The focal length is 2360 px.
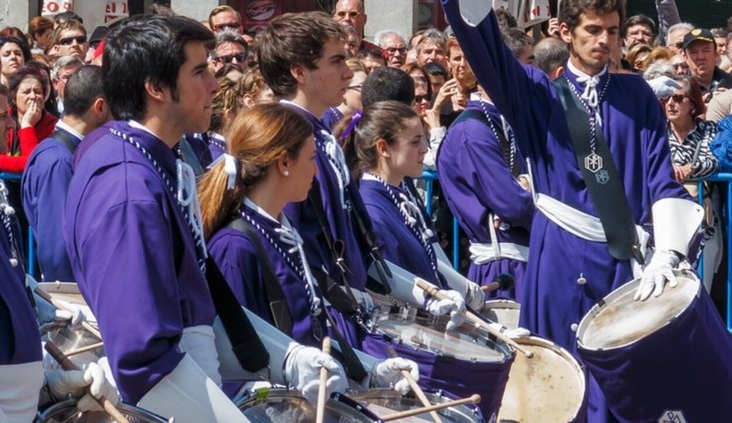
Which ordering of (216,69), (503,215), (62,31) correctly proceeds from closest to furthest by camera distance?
(503,215) → (216,69) → (62,31)

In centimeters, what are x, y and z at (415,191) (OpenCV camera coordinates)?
(22, -9, 1057)

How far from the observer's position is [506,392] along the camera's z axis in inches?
340

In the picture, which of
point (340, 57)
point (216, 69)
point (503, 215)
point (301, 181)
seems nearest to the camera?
point (301, 181)

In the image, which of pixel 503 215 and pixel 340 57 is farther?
pixel 503 215

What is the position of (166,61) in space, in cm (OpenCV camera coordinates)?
(-51, -38, 595)

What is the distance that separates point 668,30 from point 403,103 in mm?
10217

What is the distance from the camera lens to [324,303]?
7333 millimetres

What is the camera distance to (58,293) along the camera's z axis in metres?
8.46

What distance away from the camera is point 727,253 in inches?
536

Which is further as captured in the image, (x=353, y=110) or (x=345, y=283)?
(x=353, y=110)

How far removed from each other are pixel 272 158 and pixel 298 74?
48.2 inches

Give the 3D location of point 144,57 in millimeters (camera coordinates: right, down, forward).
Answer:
(-559, -389, 5954)

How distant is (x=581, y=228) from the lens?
923 cm

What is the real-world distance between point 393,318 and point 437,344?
1.11 feet

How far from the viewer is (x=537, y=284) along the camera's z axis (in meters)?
9.58

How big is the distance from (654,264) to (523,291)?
4.14 feet

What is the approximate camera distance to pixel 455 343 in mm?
8165

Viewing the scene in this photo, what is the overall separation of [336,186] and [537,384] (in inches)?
43.9

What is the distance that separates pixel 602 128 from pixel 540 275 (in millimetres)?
657

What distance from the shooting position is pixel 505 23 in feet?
57.3

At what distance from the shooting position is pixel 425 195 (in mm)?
13684

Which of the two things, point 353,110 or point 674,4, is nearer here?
point 353,110
